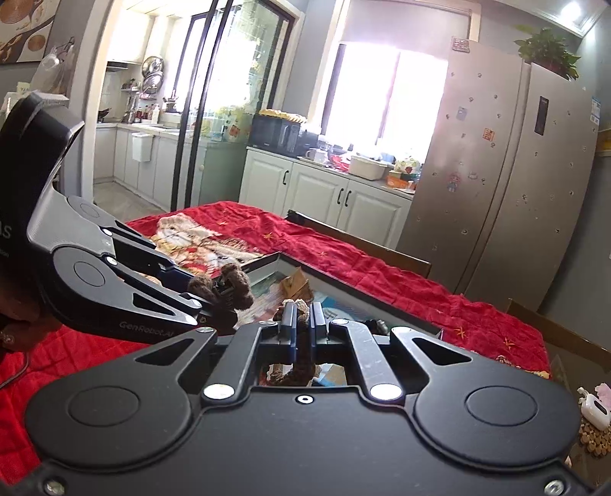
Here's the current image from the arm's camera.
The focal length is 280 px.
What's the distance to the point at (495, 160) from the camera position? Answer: Roughly 1.12 m
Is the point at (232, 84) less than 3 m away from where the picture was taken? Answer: Yes
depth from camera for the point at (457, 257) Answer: Roughly 1.31 m
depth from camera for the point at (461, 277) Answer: Roughly 1.32 m
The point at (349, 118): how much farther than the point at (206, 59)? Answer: Roughly 0.65 m
